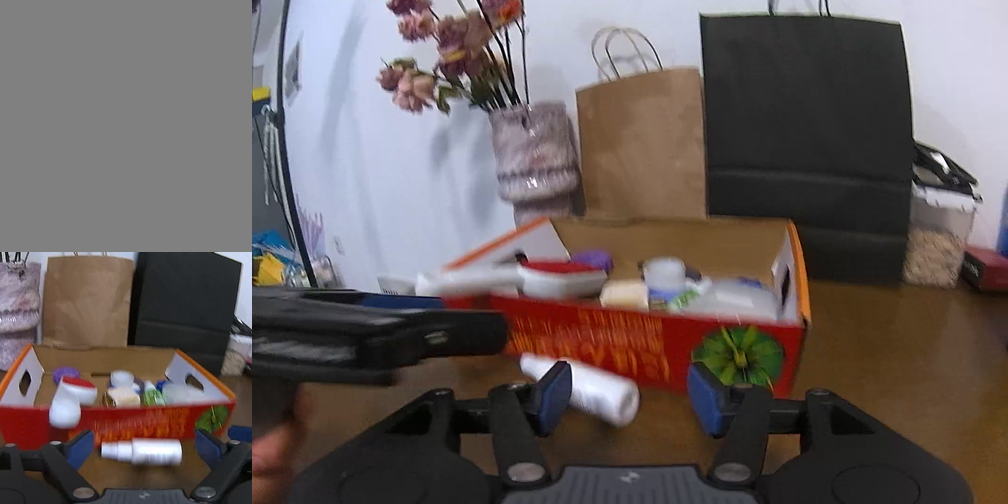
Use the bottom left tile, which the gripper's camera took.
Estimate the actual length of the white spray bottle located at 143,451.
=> ~98mm.
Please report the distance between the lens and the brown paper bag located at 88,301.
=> ~424mm.
